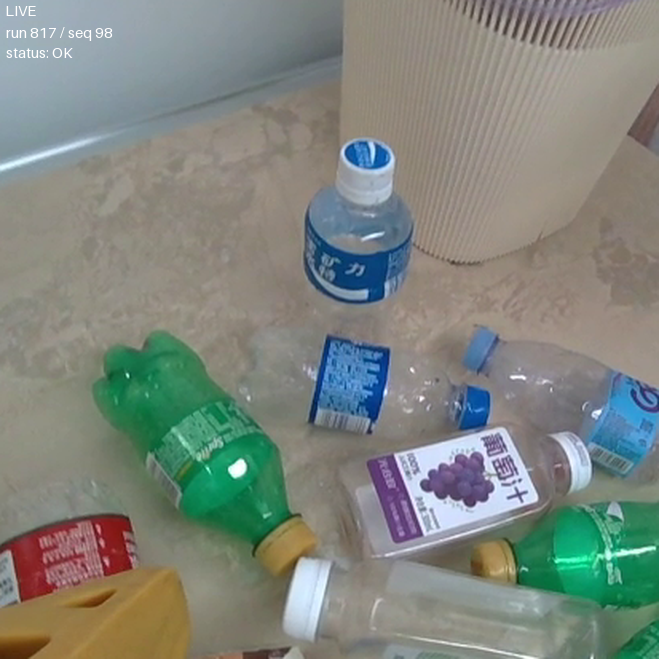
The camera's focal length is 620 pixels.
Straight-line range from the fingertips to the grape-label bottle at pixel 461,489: 0.27 m.
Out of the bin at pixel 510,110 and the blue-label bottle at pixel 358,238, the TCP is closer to the blue-label bottle.
